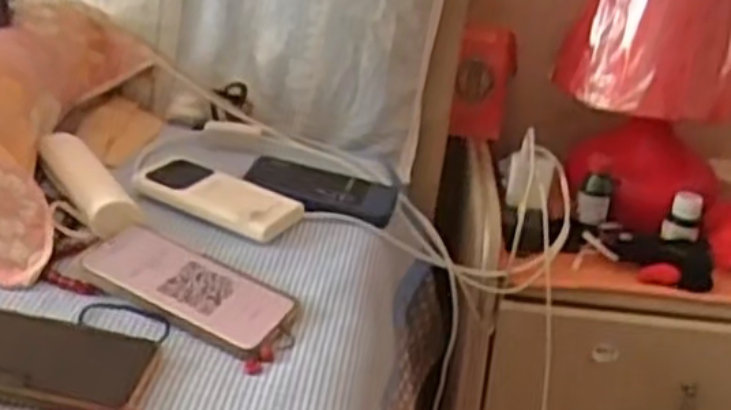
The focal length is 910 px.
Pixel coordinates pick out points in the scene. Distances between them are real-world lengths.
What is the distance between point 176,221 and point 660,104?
532 millimetres

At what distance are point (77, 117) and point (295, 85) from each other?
227mm

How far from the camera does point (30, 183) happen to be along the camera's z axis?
0.74m

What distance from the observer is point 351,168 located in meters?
0.92

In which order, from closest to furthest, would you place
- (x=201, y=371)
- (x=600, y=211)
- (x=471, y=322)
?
1. (x=201, y=371)
2. (x=471, y=322)
3. (x=600, y=211)

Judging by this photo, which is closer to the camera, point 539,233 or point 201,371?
point 201,371

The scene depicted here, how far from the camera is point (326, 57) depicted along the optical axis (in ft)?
3.21

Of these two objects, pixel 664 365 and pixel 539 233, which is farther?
pixel 539 233

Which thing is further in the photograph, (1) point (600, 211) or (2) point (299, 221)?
(1) point (600, 211)

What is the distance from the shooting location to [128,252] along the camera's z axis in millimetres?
698

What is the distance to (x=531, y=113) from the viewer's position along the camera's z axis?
139.1 cm

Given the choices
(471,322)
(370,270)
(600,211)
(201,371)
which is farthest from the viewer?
(600,211)

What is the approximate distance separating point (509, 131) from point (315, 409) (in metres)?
0.87

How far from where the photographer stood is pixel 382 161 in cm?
98.1

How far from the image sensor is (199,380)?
24.06 inches

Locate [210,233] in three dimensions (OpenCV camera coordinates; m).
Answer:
(-0.135, 0.025, 0.796)

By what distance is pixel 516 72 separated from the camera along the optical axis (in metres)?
1.31

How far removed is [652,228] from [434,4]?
41.5cm

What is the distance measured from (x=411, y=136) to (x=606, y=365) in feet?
1.07

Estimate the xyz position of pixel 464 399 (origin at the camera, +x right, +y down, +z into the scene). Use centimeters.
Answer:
(10.8, 21.2, 98.4)

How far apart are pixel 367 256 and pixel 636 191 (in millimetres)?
447

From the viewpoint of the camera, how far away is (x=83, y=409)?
0.57m

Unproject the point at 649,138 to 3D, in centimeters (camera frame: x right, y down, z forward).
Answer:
(33.8, -7.9, 106.8)
